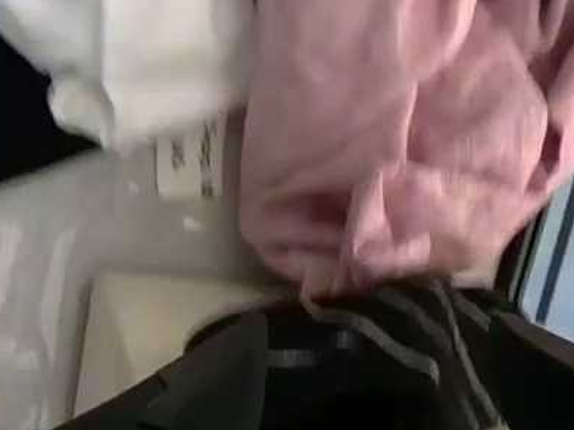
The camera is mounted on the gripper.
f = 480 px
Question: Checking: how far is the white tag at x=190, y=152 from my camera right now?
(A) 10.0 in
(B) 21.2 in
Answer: (A)

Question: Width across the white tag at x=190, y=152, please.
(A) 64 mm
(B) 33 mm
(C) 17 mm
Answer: (B)

